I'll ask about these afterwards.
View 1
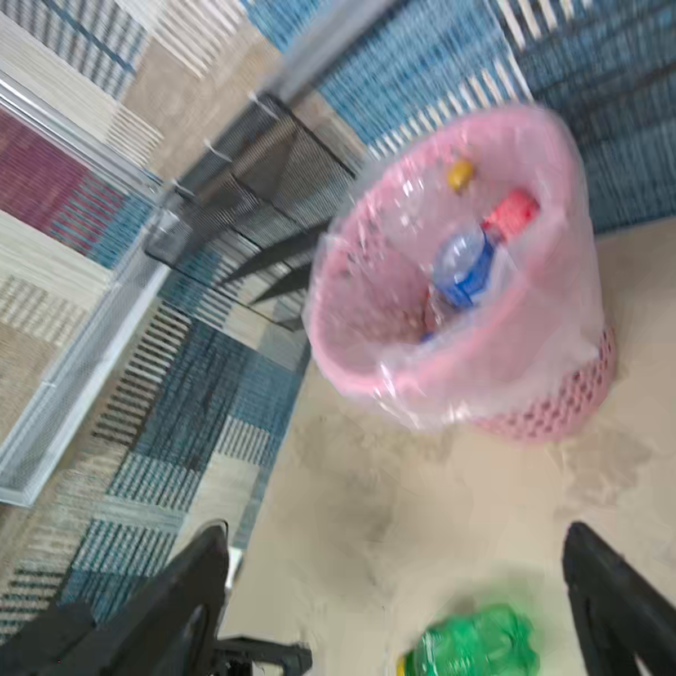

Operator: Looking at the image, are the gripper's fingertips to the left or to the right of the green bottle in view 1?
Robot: Left.
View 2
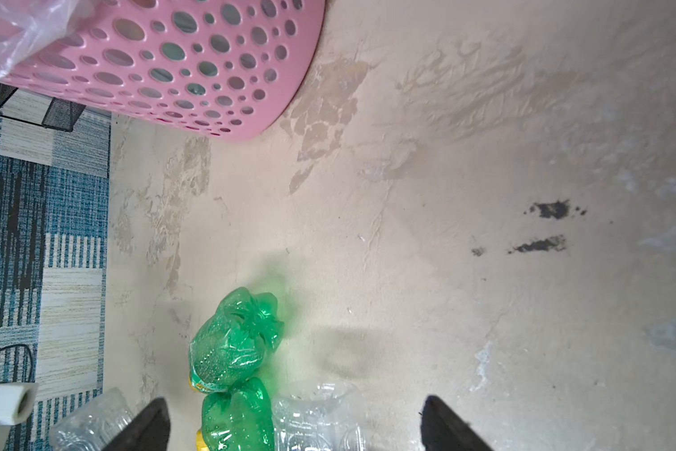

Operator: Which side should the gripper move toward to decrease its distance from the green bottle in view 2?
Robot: Left.
